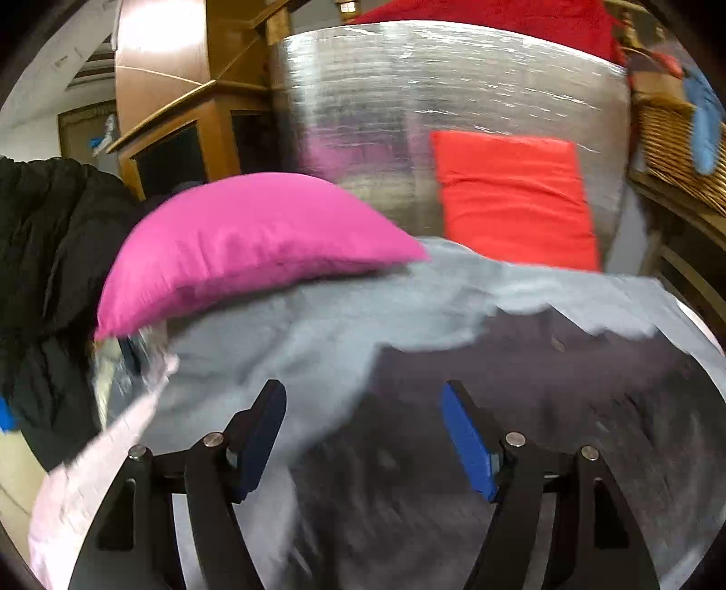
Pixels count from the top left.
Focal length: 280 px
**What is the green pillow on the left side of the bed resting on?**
The pillow on the left side of the bed is pink, not green, and it rests on a grey-blue sheet.

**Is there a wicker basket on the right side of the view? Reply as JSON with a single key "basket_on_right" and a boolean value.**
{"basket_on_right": true}

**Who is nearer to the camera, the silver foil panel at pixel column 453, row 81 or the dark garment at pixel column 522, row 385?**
dark garment

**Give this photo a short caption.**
Robot gripper over a cluttered bed

